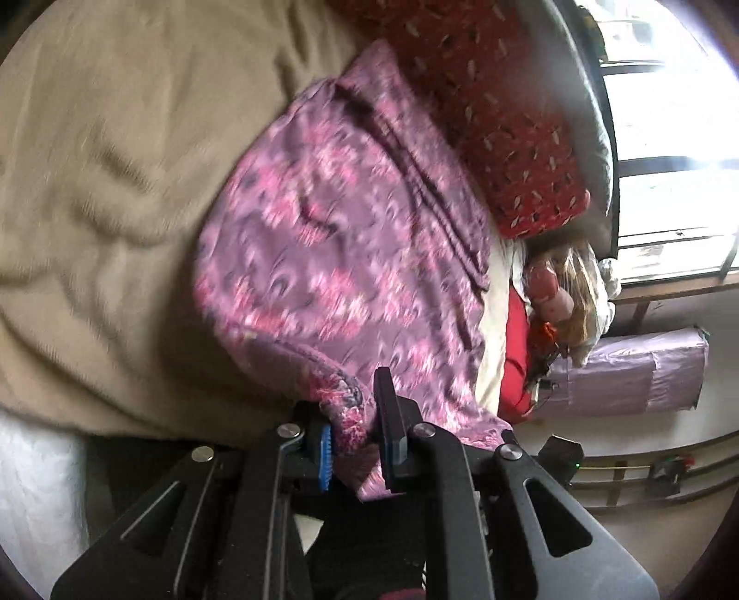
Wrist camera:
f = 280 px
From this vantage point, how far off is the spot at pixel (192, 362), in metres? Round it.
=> 0.13 metres.
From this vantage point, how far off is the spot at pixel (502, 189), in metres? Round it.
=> 0.63 metres.
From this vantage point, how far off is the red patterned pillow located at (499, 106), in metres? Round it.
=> 0.43 metres.
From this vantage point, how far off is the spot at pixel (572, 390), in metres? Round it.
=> 1.20 metres.
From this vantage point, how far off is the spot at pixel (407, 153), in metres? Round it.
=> 0.30 metres.
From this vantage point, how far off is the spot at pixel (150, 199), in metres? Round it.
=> 0.11 metres.
